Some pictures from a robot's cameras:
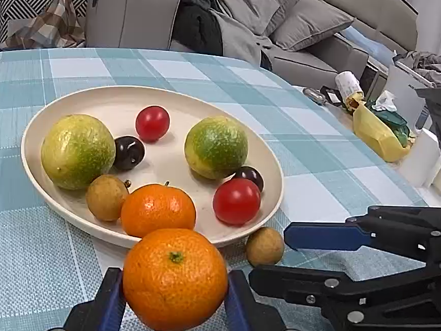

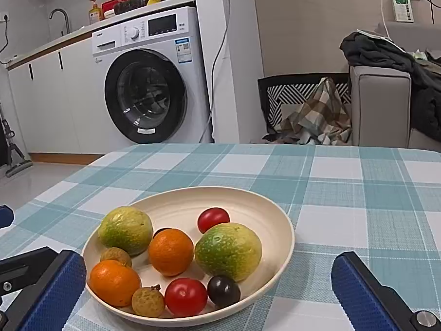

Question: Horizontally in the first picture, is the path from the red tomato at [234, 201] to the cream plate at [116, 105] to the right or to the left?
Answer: Left

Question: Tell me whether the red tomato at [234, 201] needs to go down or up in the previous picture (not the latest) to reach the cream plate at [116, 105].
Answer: Up

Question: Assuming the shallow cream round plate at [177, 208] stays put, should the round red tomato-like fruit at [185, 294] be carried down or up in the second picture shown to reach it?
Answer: Up

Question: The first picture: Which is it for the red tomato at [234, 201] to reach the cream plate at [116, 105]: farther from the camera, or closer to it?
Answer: Farther

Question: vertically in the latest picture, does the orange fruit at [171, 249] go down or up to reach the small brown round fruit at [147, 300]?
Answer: Down

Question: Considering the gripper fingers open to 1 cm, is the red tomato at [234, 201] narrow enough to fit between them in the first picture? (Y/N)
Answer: N

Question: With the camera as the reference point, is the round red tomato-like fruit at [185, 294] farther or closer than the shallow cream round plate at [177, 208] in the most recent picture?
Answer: Closer

